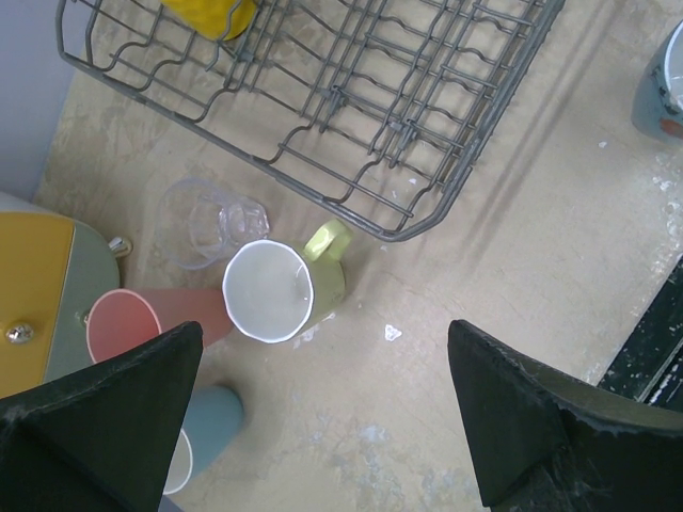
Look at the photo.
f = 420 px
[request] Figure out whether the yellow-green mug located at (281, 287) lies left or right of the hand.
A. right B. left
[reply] B
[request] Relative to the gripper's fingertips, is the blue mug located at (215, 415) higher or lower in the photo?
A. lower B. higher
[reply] A
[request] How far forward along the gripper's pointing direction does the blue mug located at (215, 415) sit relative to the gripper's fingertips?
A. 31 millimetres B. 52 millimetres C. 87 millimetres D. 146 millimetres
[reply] C
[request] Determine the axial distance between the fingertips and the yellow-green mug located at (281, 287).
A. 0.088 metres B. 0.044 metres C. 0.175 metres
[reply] C
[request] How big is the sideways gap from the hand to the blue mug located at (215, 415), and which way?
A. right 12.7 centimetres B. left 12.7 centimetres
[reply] B
